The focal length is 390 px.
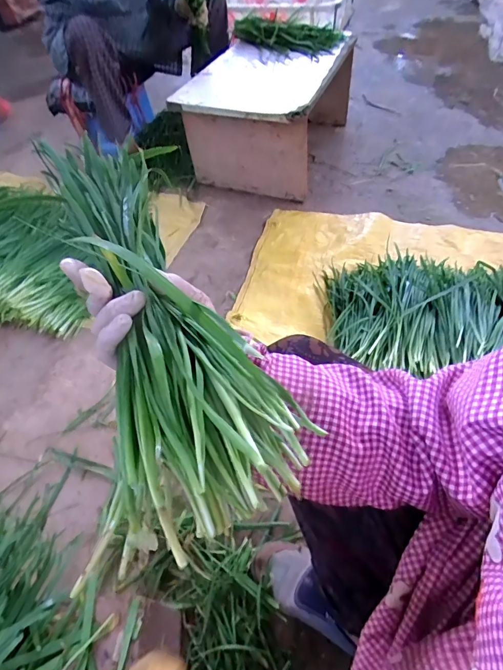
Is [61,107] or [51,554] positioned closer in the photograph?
[51,554]

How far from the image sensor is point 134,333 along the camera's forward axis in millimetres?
275

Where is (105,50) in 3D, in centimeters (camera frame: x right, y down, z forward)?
(-39.1, -76.0, 104.8)

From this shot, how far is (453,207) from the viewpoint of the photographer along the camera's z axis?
46.79 inches

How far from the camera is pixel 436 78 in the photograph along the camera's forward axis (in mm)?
1848

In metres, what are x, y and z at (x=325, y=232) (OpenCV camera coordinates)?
(0.215, -0.296, 1.123)

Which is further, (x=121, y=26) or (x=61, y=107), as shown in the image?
(x=61, y=107)

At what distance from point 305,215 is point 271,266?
25.0cm

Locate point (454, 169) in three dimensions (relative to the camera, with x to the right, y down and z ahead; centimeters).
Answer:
(70.4, -57.4, 134.5)

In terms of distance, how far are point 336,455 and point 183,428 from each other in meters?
0.146

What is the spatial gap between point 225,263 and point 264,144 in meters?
0.346

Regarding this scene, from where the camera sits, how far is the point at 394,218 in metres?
1.168

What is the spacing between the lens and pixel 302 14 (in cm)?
124.7

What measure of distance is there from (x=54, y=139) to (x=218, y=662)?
198.5cm

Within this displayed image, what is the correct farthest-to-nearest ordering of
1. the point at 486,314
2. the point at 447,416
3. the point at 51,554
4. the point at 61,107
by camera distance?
1. the point at 61,107
2. the point at 486,314
3. the point at 51,554
4. the point at 447,416

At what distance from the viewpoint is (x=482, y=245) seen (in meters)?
1.059

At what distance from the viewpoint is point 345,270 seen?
3.292 ft

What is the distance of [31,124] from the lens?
5.582 feet

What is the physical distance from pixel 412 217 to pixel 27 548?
1209 millimetres

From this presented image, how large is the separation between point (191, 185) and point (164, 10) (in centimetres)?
49.5

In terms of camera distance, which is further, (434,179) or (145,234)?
(434,179)

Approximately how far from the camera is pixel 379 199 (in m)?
1.249

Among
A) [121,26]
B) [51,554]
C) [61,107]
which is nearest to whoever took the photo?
[51,554]
